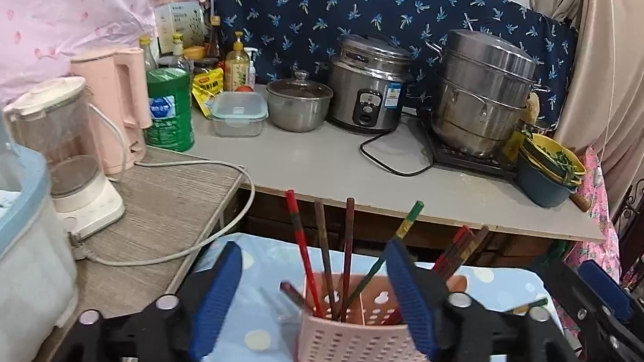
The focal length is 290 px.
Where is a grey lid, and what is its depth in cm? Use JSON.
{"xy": [302, 88], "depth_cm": 77.7}
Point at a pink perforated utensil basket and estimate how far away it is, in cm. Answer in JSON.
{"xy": [359, 347], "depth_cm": 26.1}
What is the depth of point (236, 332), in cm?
34.6
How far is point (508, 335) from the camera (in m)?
0.060
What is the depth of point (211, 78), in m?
0.820
